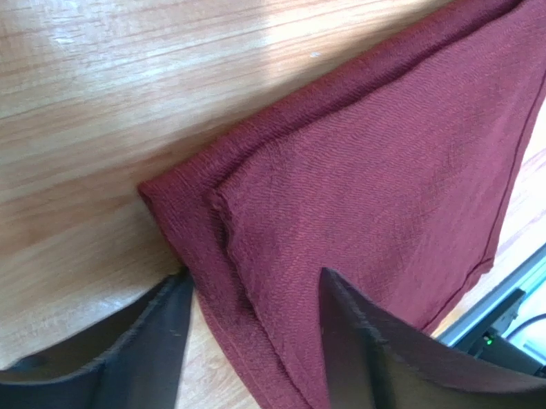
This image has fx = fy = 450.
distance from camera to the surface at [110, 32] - 9.9 centimeters
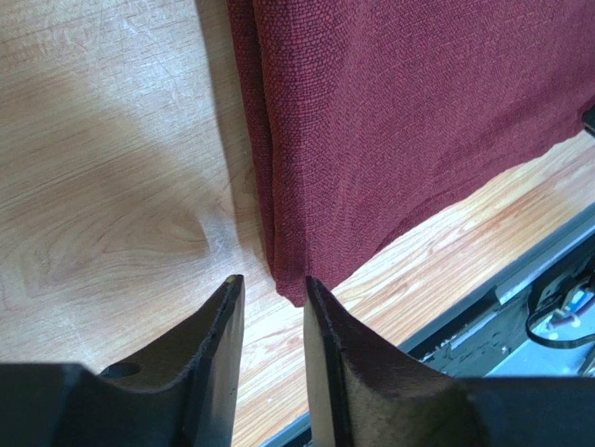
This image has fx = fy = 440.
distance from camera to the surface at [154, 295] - 14.7 centimeters
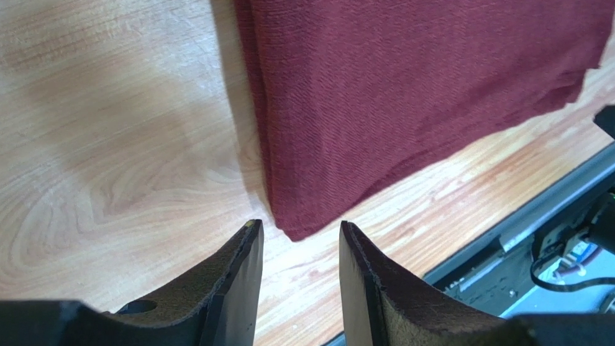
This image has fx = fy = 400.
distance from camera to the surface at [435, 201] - 26.6 centimeters
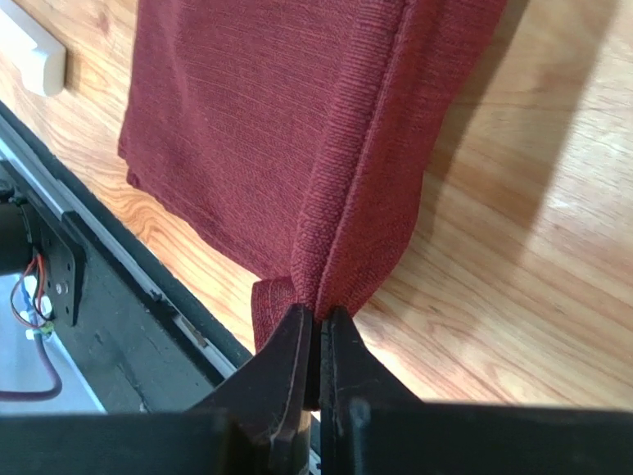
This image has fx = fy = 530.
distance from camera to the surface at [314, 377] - 10.6 centimeters
